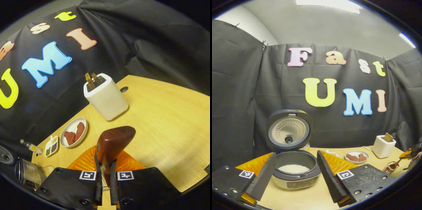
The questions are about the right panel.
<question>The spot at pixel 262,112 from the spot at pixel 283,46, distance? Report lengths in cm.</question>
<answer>101 cm.</answer>
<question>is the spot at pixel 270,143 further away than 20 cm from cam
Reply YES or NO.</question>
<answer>YES.</answer>
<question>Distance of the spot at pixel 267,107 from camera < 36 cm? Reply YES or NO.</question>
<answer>NO.</answer>
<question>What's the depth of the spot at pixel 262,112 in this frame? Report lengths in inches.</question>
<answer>33 in.</answer>
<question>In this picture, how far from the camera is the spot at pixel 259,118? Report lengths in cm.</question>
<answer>83 cm.</answer>
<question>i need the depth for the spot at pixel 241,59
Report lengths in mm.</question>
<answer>608 mm.</answer>
